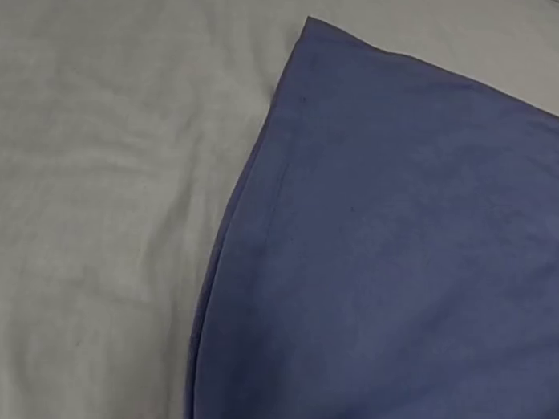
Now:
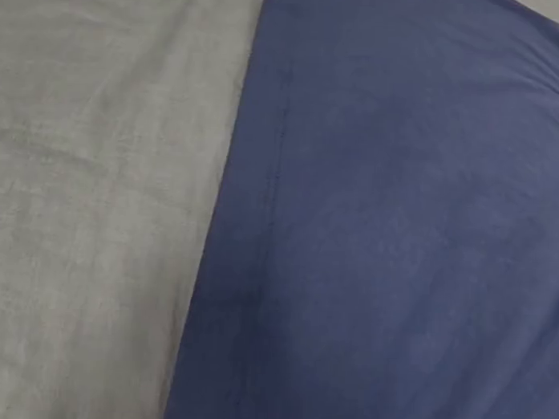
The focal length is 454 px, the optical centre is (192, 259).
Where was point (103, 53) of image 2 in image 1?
[140, 202]
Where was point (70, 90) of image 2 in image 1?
[122, 241]
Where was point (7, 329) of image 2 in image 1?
out of view
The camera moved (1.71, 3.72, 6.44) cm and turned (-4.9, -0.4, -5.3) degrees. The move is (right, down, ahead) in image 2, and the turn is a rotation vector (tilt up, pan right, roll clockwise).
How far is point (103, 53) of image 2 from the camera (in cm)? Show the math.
In image 1: (140, 202)
Lens distortion: too large to triangulate
Depth by eye ≈ 19.4 cm
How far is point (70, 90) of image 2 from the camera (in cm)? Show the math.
In image 1: (122, 241)
Lens distortion: too large to triangulate
Depth by eye ≈ 17.8 cm
